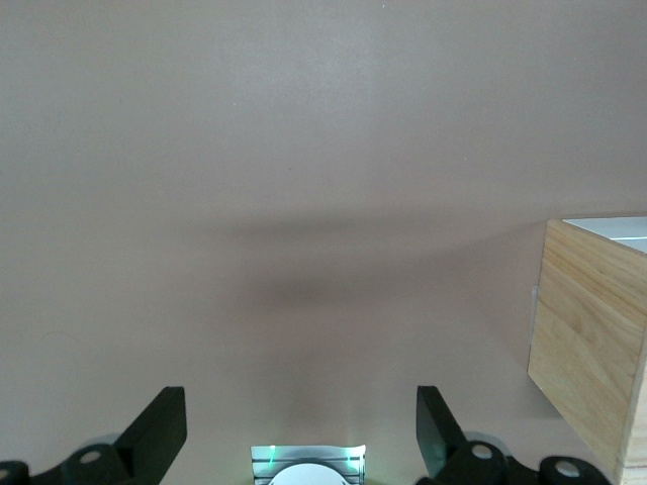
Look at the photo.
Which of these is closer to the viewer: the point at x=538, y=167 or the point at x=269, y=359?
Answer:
The point at x=538, y=167.
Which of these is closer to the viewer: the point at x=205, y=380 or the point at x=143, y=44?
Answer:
The point at x=143, y=44.
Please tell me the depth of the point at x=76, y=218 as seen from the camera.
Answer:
Roughly 21 in.
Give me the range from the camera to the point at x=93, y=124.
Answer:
Roughly 20 in.
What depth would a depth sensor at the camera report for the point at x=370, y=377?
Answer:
Roughly 24 in.
